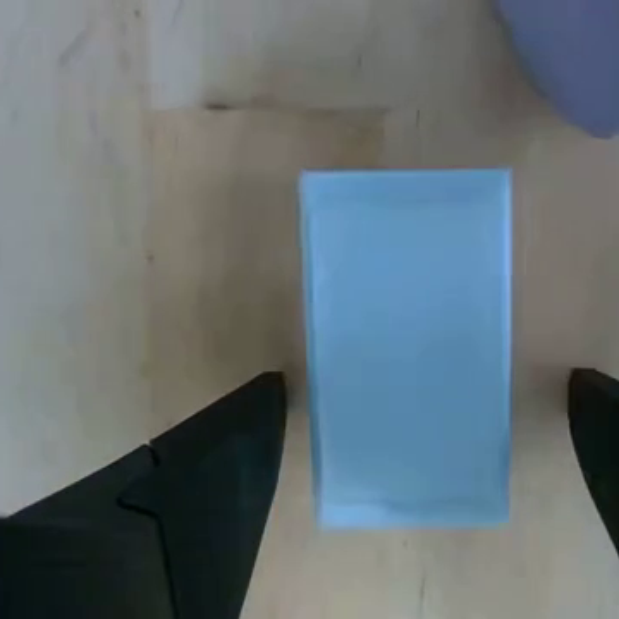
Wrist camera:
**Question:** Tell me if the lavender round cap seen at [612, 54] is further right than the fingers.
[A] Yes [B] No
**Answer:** A

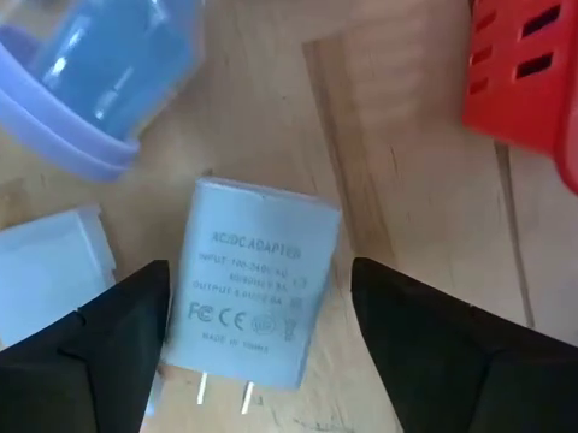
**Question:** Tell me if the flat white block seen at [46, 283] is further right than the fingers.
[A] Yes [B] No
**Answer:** B

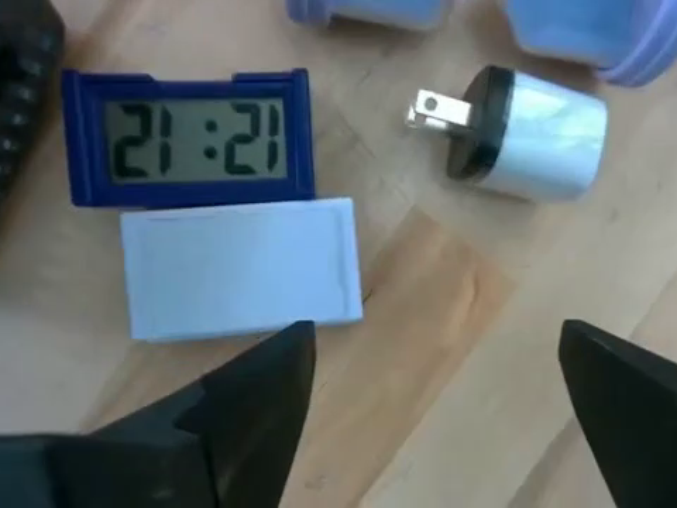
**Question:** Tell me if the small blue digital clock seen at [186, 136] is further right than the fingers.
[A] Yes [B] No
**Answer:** B

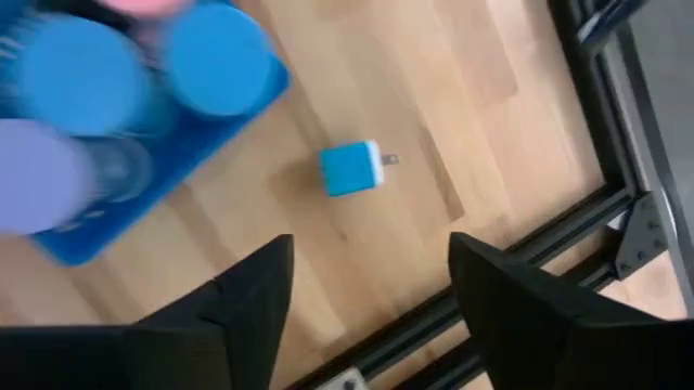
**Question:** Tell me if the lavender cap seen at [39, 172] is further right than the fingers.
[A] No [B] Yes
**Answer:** A

